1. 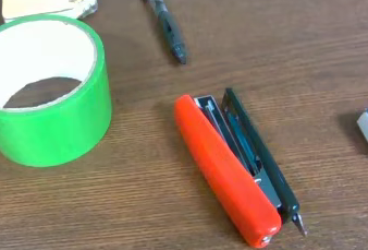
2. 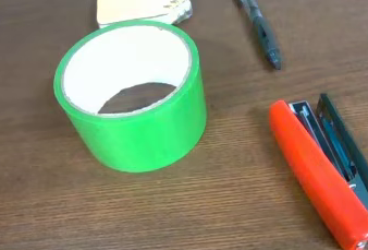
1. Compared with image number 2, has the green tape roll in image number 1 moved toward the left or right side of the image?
left
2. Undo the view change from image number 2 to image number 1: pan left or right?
left
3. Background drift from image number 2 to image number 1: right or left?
left
